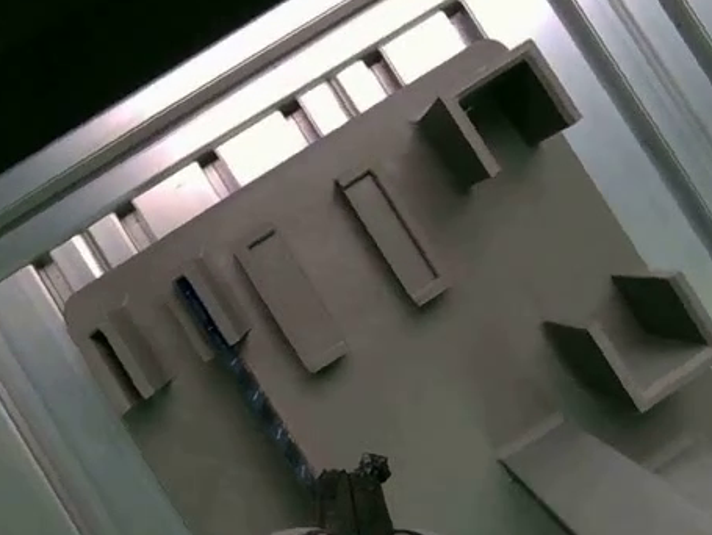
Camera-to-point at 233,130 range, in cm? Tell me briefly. Roughly 24.7 cm from the viewpoint.
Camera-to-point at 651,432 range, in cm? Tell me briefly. Roughly 25.7 cm from the viewpoint.
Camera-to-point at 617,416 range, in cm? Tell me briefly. Roughly 25.6 cm from the viewpoint.
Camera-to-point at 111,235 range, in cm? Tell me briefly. Roughly 24.3 cm from the viewpoint.
